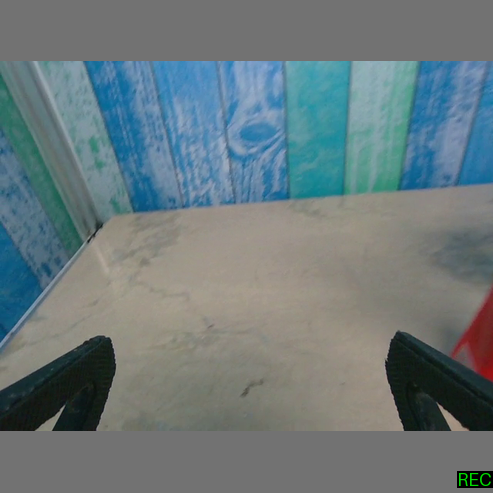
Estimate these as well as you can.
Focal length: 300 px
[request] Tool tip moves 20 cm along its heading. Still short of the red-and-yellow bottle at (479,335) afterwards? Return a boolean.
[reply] False
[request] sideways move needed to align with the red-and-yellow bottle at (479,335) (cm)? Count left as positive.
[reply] -15.7
